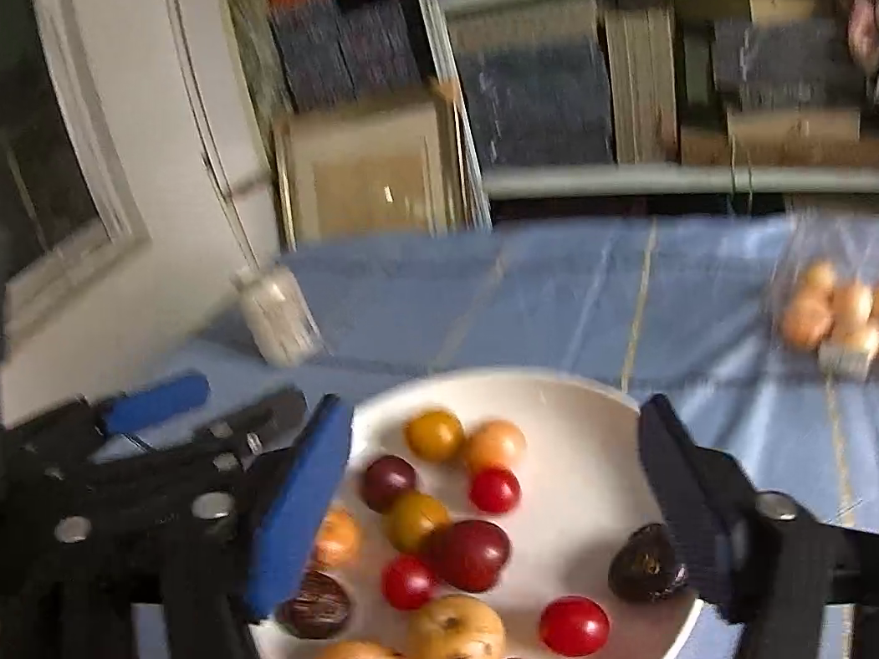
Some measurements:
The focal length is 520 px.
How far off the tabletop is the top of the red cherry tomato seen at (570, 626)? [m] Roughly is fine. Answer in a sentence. The top of the red cherry tomato seen at (570, 626) is 0.04 m above the tabletop.
